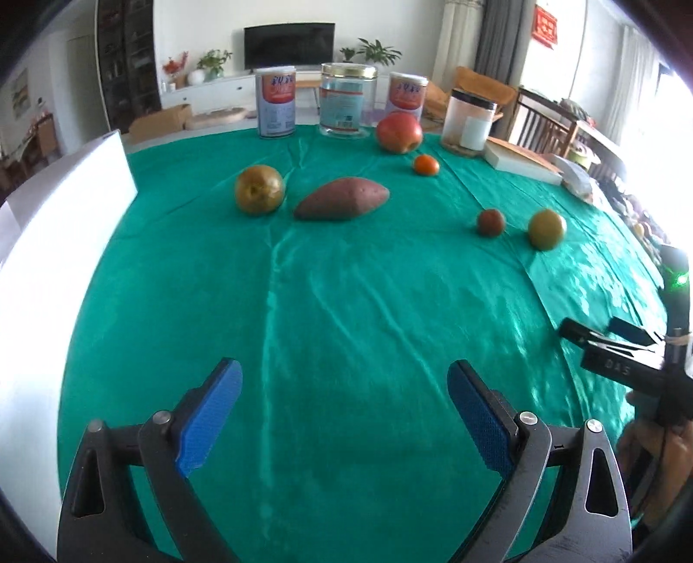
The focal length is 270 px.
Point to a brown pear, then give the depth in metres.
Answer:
[259,189], 0.213 metres

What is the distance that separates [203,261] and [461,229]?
0.805ft

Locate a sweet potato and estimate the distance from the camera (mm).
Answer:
(341, 199), 220 mm

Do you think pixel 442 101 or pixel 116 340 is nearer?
pixel 116 340

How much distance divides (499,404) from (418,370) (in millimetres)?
84

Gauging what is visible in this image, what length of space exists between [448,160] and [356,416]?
39.3 centimetres

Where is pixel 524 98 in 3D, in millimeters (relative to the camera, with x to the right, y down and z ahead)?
(1539, -1597, 1441)

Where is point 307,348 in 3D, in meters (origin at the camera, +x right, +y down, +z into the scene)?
(-0.022, 0.038, 0.162)

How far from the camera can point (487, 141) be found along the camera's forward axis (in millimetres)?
403

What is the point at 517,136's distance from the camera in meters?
1.675

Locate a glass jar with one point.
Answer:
(347, 100)

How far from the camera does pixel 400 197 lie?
27.7cm

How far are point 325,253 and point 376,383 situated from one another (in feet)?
0.360

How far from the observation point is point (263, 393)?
140 mm

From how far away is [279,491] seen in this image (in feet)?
0.349

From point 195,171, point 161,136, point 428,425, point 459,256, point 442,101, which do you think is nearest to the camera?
point 428,425

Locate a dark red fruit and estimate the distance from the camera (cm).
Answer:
(490, 222), 23.1 cm

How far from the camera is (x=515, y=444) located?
57mm

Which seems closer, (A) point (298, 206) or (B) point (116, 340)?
(B) point (116, 340)

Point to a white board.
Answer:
(56, 242)

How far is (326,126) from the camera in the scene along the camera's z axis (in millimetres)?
372

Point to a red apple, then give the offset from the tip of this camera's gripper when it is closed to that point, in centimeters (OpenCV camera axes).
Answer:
(399, 131), offset (7.7, -24.8, 18.7)

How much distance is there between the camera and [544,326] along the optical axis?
0.599 ft
